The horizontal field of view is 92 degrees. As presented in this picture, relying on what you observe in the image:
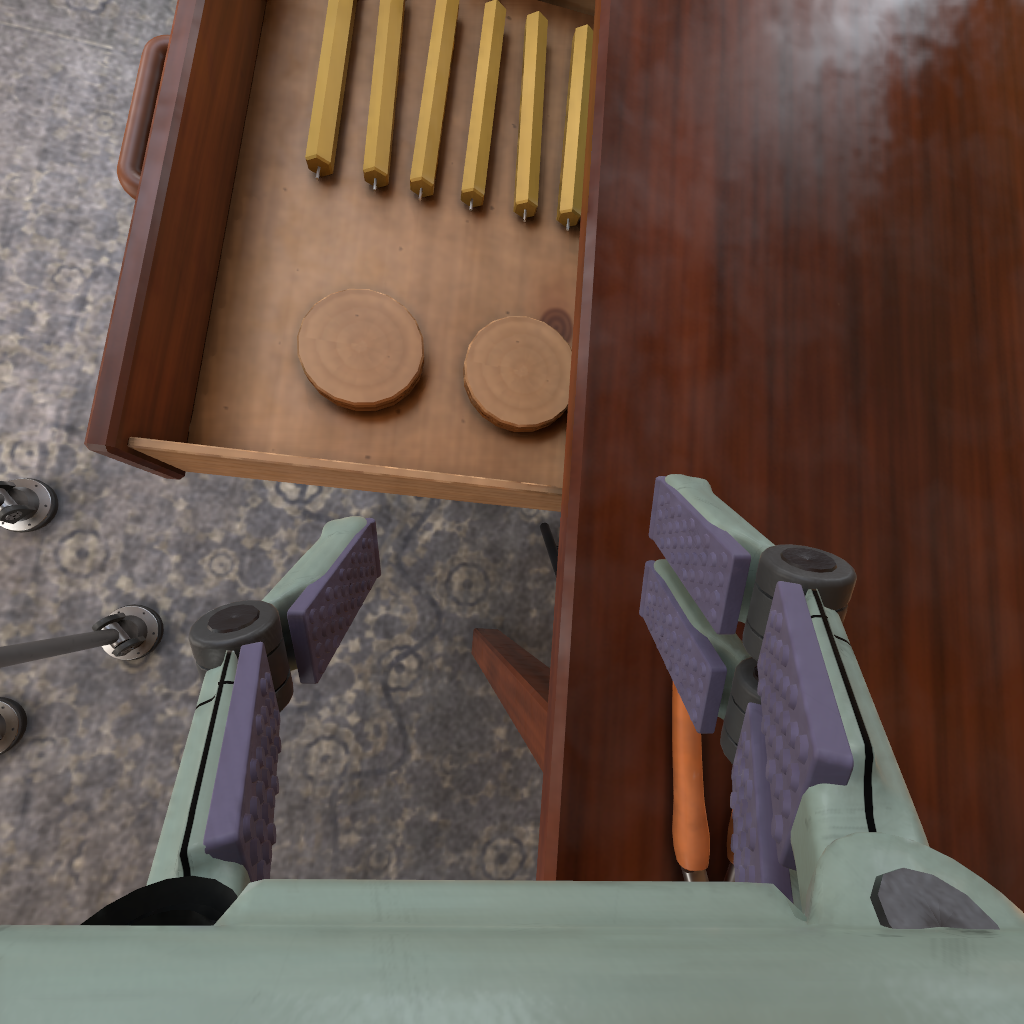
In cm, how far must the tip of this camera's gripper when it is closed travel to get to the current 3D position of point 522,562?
90.8

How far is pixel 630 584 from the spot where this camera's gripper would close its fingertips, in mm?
163

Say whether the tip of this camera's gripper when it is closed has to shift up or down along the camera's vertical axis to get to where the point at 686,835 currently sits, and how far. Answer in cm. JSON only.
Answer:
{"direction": "down", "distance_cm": 14.9}

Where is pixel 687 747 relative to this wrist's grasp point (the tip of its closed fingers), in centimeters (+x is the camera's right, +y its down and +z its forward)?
(9.2, 10.8, 12.6)

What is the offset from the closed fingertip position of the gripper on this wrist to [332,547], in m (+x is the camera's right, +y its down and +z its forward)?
(-0.044, -0.007, -0.010)

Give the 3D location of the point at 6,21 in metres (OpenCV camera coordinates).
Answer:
(-1.020, -0.990, 0.987)

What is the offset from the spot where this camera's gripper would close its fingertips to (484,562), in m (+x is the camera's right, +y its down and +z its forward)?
(-0.057, 0.090, 0.889)

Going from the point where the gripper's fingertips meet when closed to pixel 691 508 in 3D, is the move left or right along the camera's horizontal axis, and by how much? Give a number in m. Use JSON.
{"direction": "right", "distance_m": 0.041}

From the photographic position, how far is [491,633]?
91.9 cm

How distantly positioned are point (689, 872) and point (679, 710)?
7.9cm

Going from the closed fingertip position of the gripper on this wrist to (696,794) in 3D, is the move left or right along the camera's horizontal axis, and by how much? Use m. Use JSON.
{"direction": "right", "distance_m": 0.095}

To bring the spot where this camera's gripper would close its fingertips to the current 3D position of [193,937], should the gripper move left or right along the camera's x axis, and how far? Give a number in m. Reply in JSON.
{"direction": "left", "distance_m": 0.021}

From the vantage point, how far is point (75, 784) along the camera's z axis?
33.34 inches

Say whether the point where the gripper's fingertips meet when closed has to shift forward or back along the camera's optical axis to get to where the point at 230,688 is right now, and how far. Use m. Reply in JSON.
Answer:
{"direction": "back", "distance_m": 0.054}

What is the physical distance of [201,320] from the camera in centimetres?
34.5

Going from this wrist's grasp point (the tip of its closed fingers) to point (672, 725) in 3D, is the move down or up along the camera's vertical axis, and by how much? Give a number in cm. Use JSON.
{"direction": "down", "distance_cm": 10.1}

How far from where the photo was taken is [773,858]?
65 mm

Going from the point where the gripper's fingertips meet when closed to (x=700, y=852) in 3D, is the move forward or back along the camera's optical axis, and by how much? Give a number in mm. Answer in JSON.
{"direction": "forward", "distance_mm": 118}
